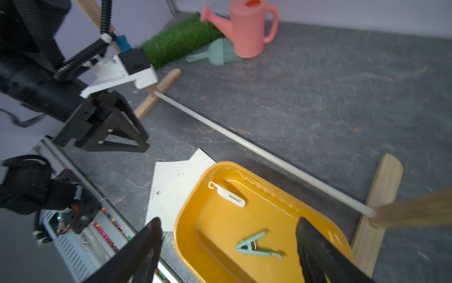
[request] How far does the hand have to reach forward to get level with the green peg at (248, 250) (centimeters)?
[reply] 10.1 centimeters forward.
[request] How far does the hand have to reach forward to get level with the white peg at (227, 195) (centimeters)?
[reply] 16.5 centimeters forward.
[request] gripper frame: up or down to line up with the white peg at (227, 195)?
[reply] Go down.
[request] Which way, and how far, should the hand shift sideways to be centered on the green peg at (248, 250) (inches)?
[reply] About 1.4 inches to the right, I think.
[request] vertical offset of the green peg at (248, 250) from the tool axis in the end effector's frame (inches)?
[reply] Shift 7.7 inches down.
